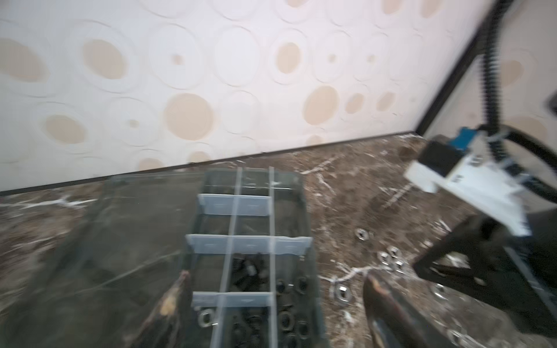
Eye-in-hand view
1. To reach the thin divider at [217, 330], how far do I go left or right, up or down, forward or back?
left by 6.7 cm, then down by 16.3 cm, then forward by 6.0 cm
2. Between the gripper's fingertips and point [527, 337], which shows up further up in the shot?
the gripper's fingertips
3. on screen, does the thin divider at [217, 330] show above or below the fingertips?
below
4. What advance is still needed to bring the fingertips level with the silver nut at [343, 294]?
12.8 cm
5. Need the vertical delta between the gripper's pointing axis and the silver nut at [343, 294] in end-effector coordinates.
down by 20.7 cm
